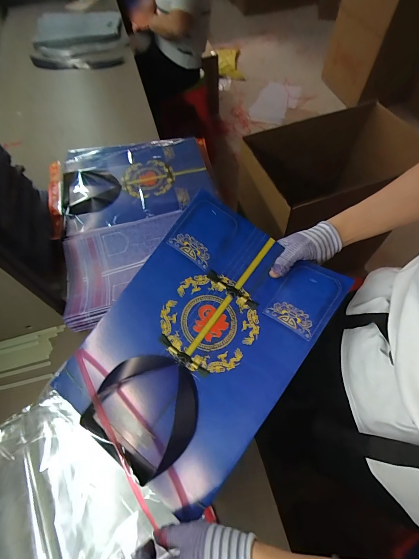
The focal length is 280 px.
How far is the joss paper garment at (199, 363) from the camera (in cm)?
40.7
